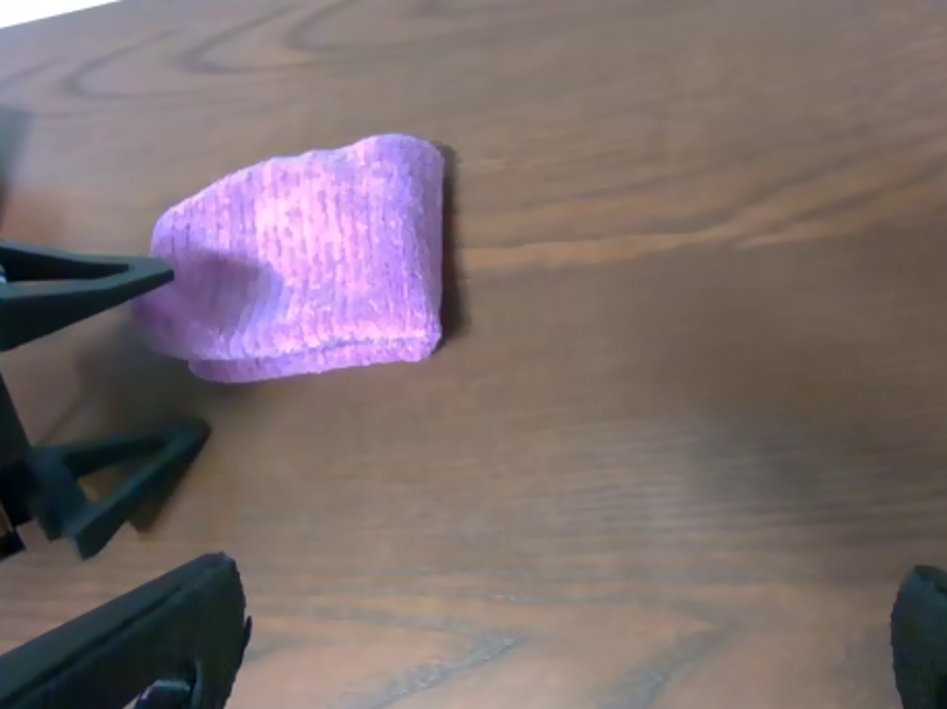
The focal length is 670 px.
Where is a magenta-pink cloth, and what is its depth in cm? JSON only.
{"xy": [300, 247], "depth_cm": 34.5}
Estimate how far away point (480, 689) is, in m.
0.270
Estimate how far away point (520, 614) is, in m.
0.280
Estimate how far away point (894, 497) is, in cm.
26.9
